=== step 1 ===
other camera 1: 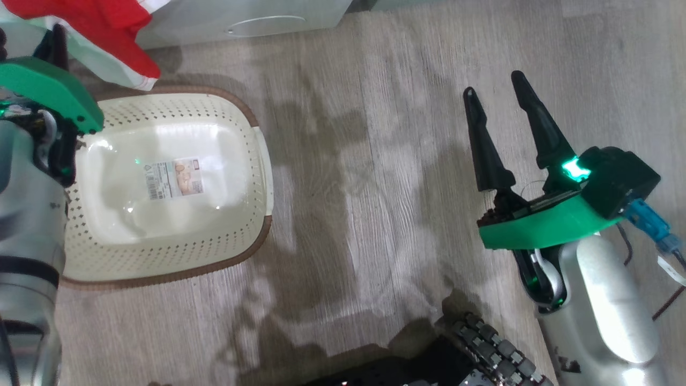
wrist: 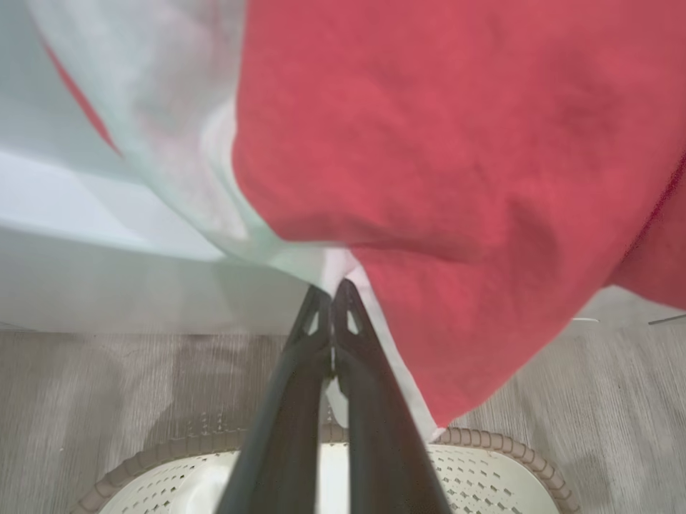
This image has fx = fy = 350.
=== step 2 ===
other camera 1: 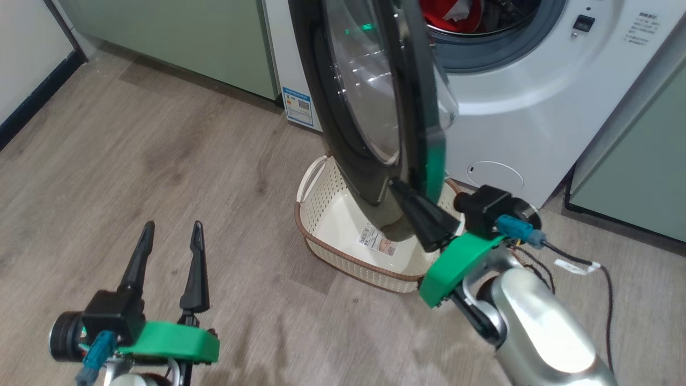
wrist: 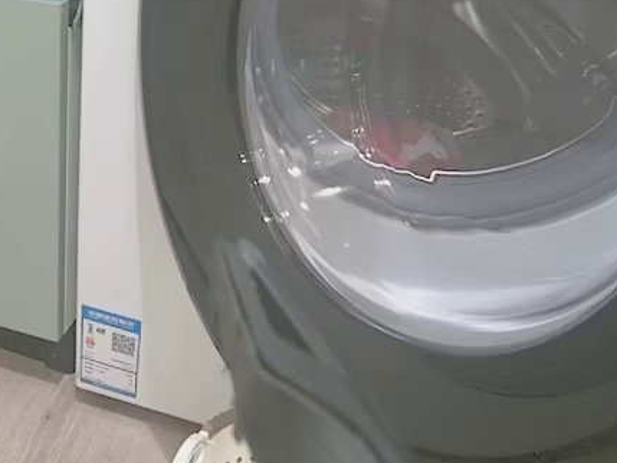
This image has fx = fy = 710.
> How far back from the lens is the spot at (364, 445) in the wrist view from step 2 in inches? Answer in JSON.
{"result_in": 2.9}
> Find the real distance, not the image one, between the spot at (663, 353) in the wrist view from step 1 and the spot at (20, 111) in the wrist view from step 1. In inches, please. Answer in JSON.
{"result_in": 25.7}
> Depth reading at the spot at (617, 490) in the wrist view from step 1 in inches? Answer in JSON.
{"result_in": 14.8}
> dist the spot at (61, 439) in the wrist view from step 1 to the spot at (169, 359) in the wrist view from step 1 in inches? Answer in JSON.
{"result_in": 4.3}
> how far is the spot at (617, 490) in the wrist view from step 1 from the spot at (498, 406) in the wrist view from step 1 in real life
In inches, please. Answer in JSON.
{"result_in": 6.3}
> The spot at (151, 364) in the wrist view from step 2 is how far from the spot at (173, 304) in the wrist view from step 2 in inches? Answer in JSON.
{"result_in": 3.6}
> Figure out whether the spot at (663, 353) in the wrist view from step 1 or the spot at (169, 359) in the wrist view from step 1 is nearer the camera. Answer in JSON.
{"result": "spot at (169, 359) in the wrist view from step 1"}
